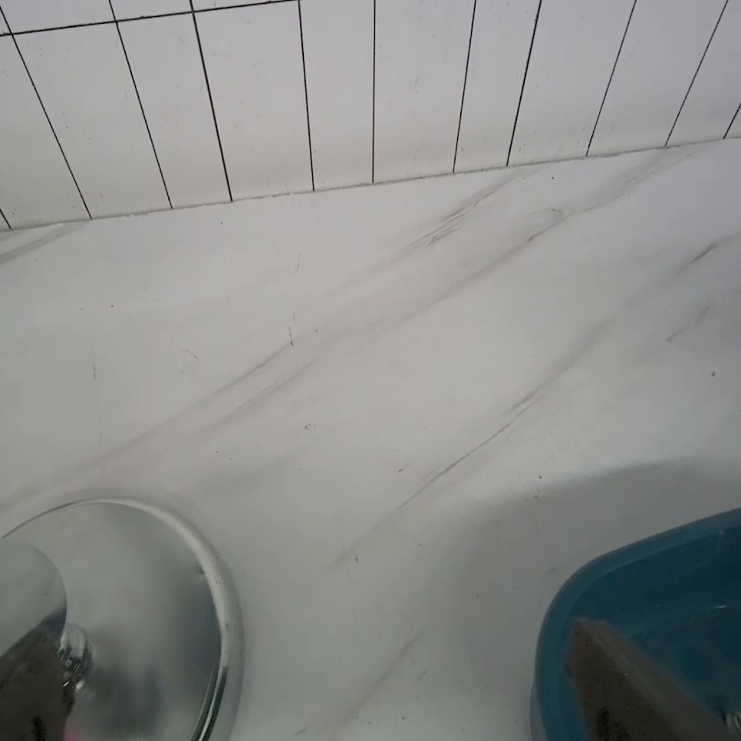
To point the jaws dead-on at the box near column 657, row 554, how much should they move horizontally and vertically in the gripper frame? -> Right: 13.5 cm; down: 6.6 cm
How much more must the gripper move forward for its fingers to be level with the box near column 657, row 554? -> 8.1 cm
